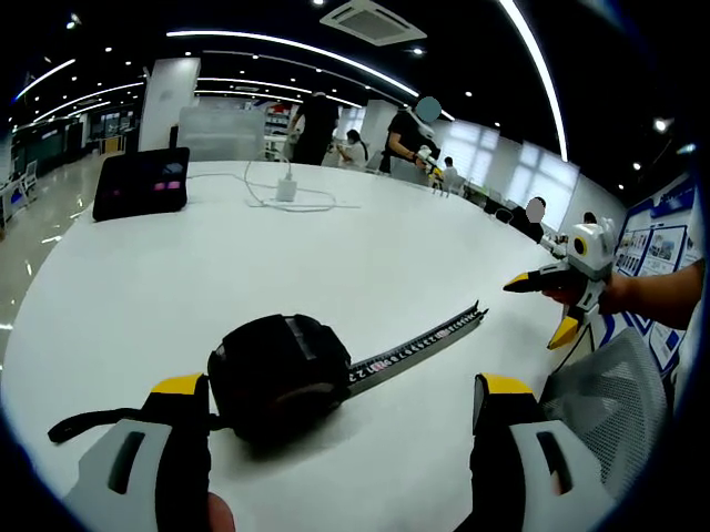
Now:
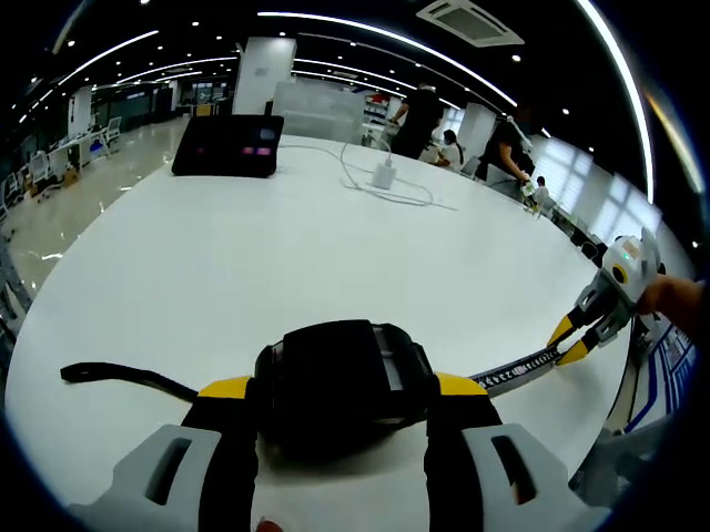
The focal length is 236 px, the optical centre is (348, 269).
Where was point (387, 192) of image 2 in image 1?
[291, 203]
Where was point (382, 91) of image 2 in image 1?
[283, 100]
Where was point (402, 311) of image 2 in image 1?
[321, 306]
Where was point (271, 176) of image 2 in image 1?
[183, 208]
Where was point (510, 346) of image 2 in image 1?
[429, 316]
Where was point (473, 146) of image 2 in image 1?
[376, 141]
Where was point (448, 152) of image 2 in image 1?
[352, 151]
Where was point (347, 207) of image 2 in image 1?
[256, 225]
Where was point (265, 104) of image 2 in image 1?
[170, 130]
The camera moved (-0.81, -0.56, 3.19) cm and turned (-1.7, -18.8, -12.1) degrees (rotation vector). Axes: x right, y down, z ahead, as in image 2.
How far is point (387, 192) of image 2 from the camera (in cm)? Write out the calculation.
Match in image 1: (291, 203)
Lens distortion: small
With the camera's turn undone = (291, 203) rotated by (1.7, 18.8, 12.1) degrees = (385, 194)
Parallax in x = 385 - 387 = -2 px, too small to triangulate
Depth ≈ 50.9 cm
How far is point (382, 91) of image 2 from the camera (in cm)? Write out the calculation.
Match in image 1: (283, 100)
Lens distortion: too large to triangulate
Depth ≈ 492.9 cm
